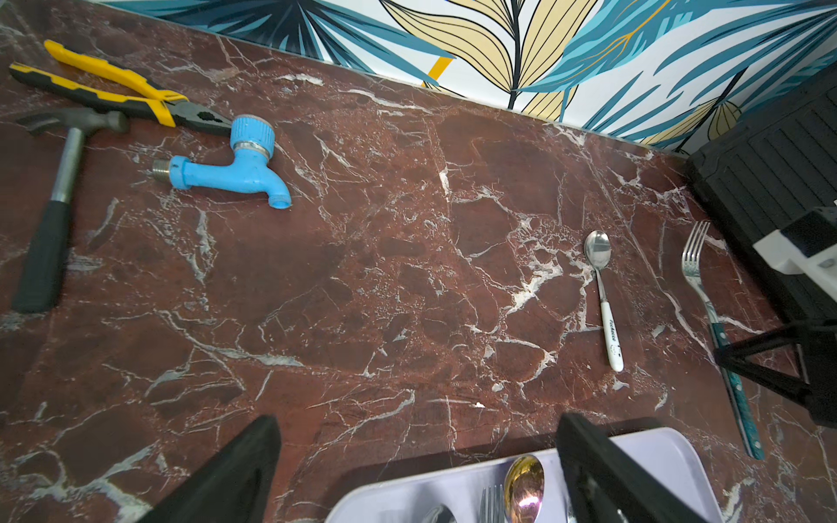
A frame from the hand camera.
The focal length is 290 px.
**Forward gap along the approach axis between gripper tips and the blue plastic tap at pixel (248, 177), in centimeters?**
21 centimeters

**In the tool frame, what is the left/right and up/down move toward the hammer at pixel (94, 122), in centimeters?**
29 centimeters to the left; 7 centimeters up

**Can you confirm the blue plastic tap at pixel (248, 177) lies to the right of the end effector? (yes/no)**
no

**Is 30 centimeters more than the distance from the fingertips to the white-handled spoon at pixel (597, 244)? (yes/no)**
no

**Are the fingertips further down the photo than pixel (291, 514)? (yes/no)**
no

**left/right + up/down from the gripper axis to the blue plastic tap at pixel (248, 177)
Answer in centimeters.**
16 centimeters to the left; 3 centimeters up

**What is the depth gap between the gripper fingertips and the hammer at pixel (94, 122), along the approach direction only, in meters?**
0.22 meters

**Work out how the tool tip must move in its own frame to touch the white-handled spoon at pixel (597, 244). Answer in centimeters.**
25 centimeters to the right; 8 centimeters down; 31 centimeters forward

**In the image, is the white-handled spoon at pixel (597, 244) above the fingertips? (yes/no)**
yes

